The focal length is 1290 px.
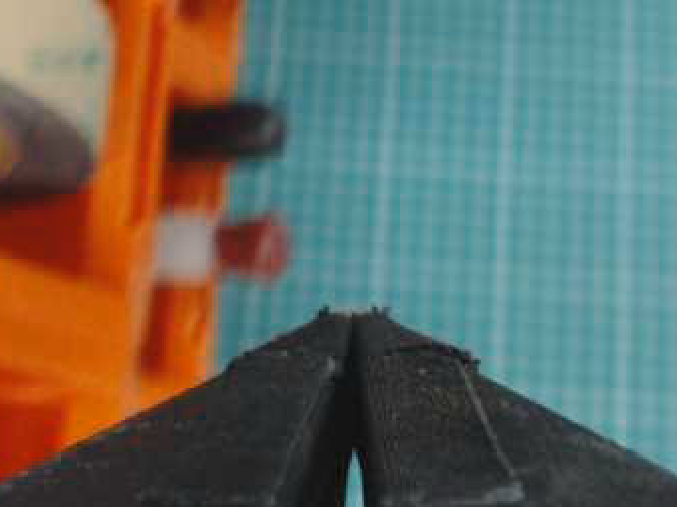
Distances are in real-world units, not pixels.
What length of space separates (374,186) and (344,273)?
39 mm

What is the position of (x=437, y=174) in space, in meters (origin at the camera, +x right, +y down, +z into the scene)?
(0.041, -0.032, 0.530)

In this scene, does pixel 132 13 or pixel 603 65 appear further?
pixel 603 65

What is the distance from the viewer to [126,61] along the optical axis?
26.9cm

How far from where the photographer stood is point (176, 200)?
36.2 cm

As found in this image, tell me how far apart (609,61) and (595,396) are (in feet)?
0.47

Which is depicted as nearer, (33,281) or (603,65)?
(33,281)

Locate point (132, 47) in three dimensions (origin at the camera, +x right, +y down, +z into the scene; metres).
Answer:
(-0.043, -0.043, 0.270)

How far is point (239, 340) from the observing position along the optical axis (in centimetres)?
50.9

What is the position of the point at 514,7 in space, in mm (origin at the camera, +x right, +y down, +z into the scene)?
(75, -106, 551)

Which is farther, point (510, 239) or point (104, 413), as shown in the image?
point (510, 239)

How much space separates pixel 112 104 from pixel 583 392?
0.946 ft

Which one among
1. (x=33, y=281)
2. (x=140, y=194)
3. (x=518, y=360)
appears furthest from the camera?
(x=518, y=360)

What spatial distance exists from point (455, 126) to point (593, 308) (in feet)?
0.31

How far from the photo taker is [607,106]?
537 millimetres

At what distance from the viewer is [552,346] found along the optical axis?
50.8 centimetres

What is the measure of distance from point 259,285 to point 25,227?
0.23 m

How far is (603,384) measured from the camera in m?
0.50

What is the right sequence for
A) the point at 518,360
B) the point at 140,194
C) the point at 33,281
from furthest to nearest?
the point at 518,360
the point at 140,194
the point at 33,281

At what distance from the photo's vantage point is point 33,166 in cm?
26.0

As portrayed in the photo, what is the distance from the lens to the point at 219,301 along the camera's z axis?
514mm

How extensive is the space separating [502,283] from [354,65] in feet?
0.37

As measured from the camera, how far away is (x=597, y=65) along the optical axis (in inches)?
21.35
